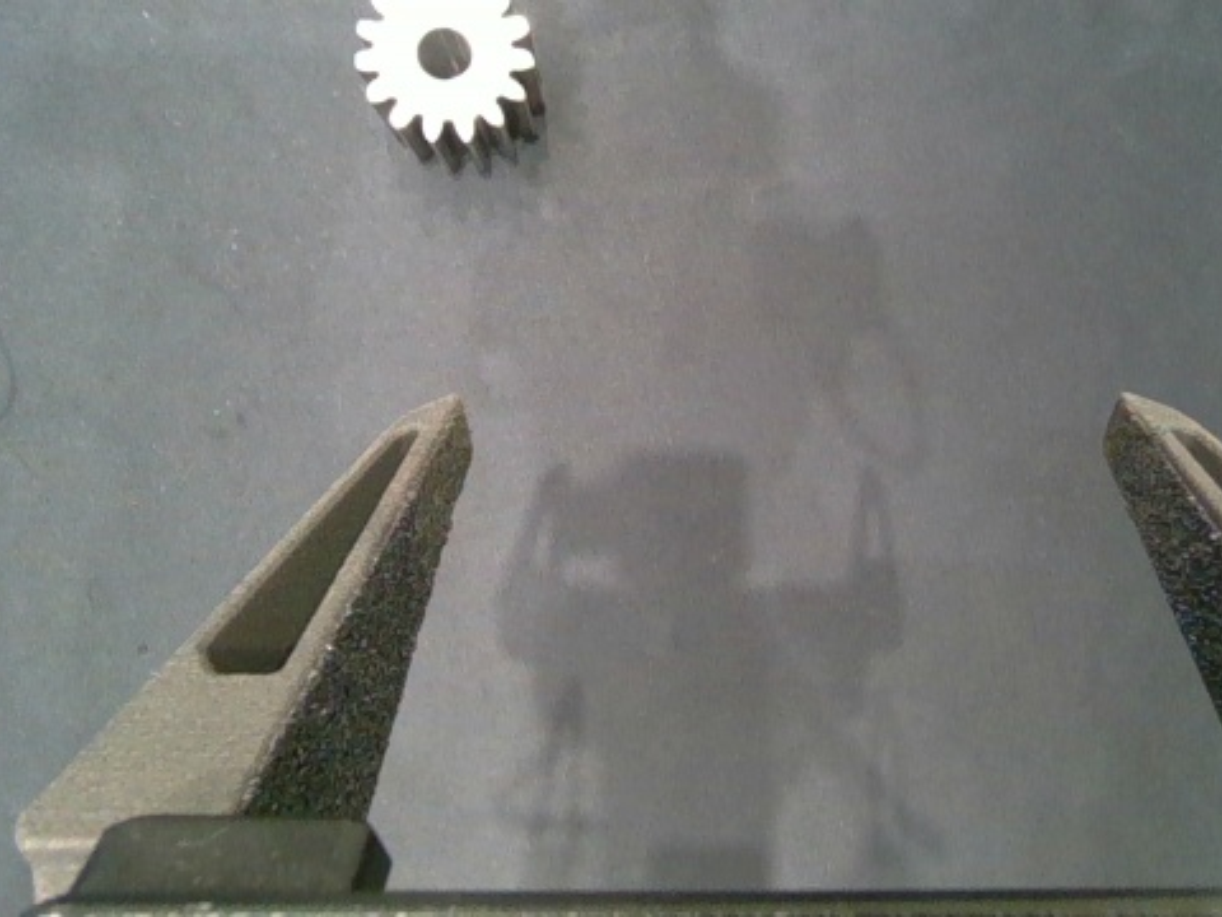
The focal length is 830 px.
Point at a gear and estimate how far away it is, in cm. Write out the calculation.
Position in the image: (449, 62)
Opposite edges: (367, 85), (538, 85)
Apparent span = 538 - 367 = 171 px
Physical span ~ 4.8 cm
Distance = focal length * physical span / apparent span = 830 * 4.8 / 171 = 23.3 cm
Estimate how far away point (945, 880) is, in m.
0.280
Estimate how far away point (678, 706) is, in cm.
27.2
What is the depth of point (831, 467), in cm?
27.7
